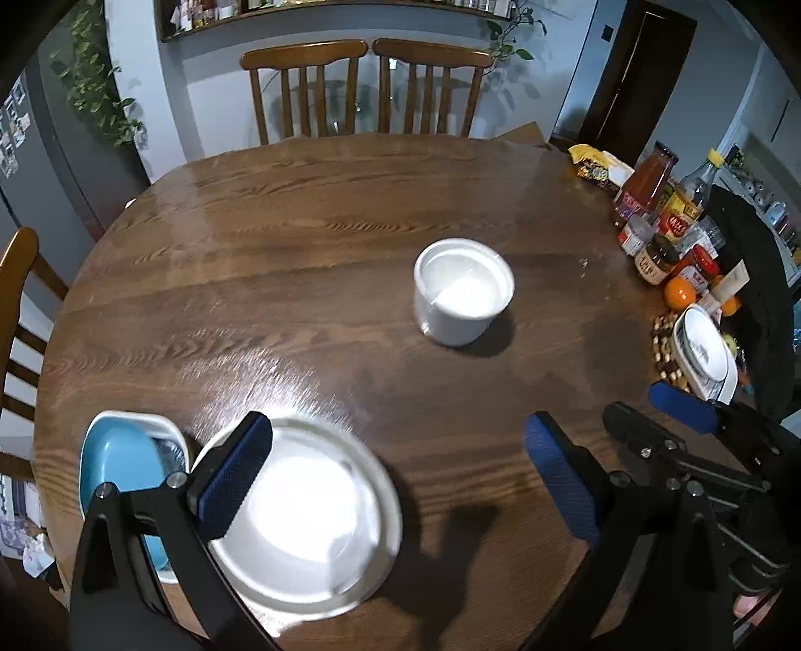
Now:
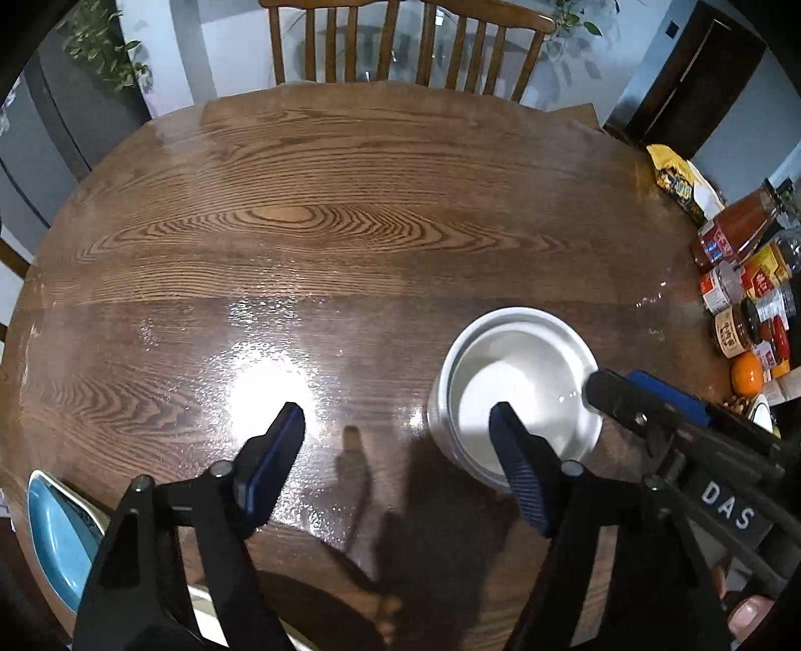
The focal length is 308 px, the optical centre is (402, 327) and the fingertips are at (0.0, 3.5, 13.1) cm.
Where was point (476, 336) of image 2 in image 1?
[434, 255]
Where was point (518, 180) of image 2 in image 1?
[464, 189]
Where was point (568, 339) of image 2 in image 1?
[495, 261]
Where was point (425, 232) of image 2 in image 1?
[400, 225]
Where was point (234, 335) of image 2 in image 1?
[279, 293]
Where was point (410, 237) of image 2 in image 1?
[392, 229]
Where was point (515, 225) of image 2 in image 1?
[463, 216]
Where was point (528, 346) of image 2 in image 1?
[470, 266]
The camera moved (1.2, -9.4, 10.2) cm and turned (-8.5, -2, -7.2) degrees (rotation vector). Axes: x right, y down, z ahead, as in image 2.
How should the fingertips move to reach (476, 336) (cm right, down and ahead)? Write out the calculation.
Same point in image 1: (434, 255)
Lens distortion: small
Corrected for the turn = (434, 255) rotated by (8.5, 2, 7.2) degrees = (459, 210)
Shift in y = 210 - 336 = -126 px
Pixels from centre = 210 - 327 = -117 px
Depth = (focal length * move down - pixels from centre * move ahead) / shift = (308 * (-9.4) - (-117) * 10.2) / (-126) = (-2895.2 - (-1193.4)) / (-126) = -1701.8 / (-126) = 13.5 cm
Right of the camera = (x - centre x) * depth / focal length = (476 - 402) * 13.5 / 308 = 3.2 cm
Down from the camera = (y - centre y) * depth / focal length = (336 - 327) * 13.5 / 308 = 0.4 cm
Offset = (right, down, depth) - fingertips = (3.2, 0.4, 13.5) - (0.0, 3.5, 13.1) = (3.2, -3.1, 0.4) cm
Between the fingers? no
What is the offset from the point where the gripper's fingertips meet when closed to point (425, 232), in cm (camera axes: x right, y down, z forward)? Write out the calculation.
Same point in image 1: (400, 225)
Lens distortion: small
Corrected for the turn = (400, 225) rotated by (8.5, 2, 7.2) degrees = (428, 173)
Shift in y = 173 - 232 = -59 px
Pixels from centre = 173 - 327 = -154 px
Depth = (focal length * move down - pixels from centre * move ahead) / shift = (308 * (-9.4) - (-154) * 10.2) / (-59) = (-2895.2 - (-1570.8)) / (-59) = -1324.4 / (-59) = 22.4 cm
Right of the camera: about 1.7 cm
Down from the camera: about -7.2 cm
Offset = (right, down, depth) - fingertips = (1.7, -7.2, 22.4) - (0.0, 3.5, 13.1) = (1.7, -10.7, 9.3) cm
Between the fingers? no
